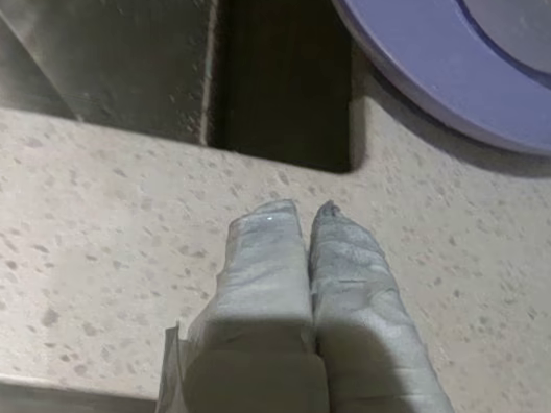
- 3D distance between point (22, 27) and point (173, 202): 33.6 centimeters
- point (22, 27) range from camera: 51.0 centimeters
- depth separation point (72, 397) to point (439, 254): 6.6 centimeters
